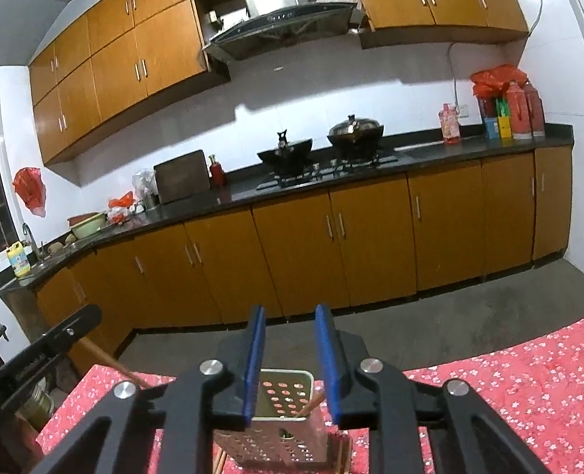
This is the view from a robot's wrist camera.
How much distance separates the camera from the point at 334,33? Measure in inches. 58.0
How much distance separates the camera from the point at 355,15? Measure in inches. 48.0
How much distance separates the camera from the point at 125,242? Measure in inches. 60.3
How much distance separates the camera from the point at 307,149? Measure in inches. 59.3
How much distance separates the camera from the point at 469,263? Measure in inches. 53.8
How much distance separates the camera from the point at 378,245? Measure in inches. 54.5
